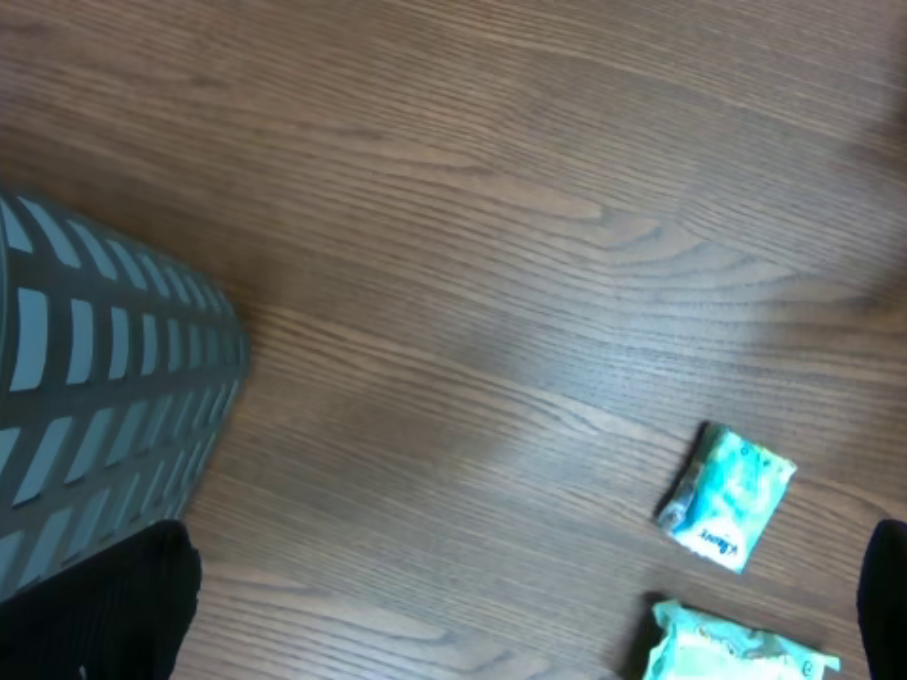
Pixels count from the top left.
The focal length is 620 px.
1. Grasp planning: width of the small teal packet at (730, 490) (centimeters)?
That'd be about 5.4 cm.
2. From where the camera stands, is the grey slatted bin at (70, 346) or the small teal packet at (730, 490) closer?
Should be the grey slatted bin.
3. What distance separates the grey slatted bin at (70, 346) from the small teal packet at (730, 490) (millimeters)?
I'd say 325 mm.
